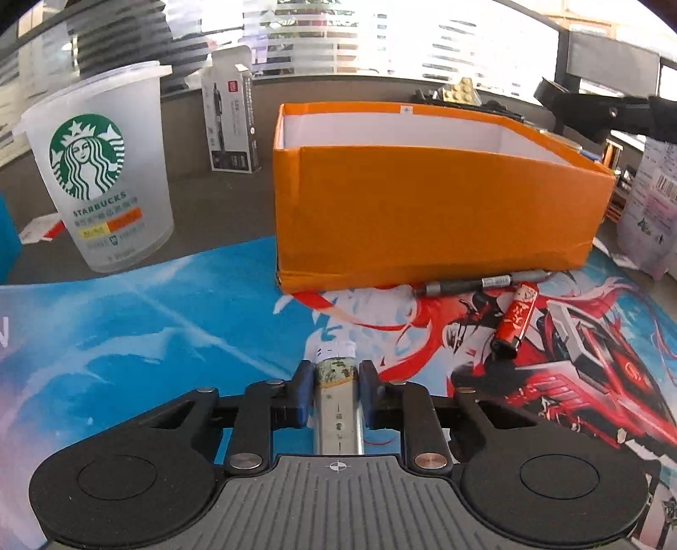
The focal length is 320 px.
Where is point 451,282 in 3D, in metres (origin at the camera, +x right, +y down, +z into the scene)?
(0.081, -0.007, 0.218)

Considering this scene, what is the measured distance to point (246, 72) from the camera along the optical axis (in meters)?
0.317

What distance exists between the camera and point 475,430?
0.069 metres

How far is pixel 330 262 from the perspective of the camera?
0.205 m

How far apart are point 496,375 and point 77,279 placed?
368 mm

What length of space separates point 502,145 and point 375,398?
0.393 m

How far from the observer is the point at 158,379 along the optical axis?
0.163m

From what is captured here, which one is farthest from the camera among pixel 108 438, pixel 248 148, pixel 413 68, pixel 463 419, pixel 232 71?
pixel 413 68

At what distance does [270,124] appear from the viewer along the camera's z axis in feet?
1.392

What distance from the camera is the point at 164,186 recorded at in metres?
0.263

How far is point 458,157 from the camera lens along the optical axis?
0.164 m

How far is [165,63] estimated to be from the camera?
12.37 inches

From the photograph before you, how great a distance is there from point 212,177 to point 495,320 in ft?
1.314

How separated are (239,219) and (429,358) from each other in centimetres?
23.3

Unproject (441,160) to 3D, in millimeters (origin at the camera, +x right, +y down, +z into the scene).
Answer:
(59, -76, 165)

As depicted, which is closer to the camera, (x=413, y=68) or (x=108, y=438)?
(x=108, y=438)

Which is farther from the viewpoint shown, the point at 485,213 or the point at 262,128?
the point at 262,128

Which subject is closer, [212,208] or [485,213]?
[485,213]

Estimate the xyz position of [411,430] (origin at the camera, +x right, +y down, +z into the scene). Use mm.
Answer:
(18, 34, 71)

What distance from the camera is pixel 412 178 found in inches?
6.74

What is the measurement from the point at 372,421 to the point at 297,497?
48 millimetres

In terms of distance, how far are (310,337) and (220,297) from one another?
0.253 feet

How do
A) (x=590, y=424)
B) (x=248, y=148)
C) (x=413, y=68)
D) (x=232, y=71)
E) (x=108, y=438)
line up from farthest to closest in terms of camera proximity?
(x=413, y=68)
(x=248, y=148)
(x=232, y=71)
(x=590, y=424)
(x=108, y=438)
